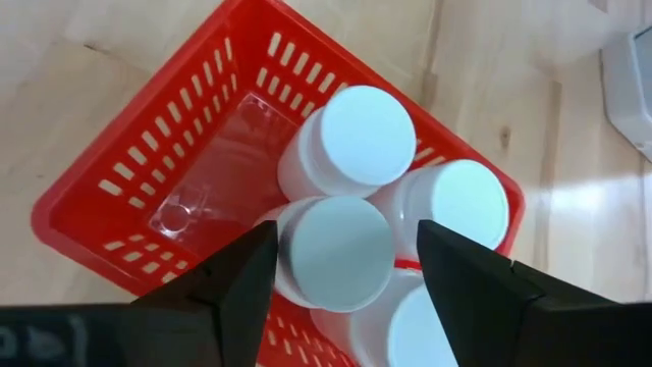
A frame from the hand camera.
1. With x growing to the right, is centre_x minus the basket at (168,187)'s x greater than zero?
Yes.
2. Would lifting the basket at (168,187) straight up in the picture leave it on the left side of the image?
Yes.
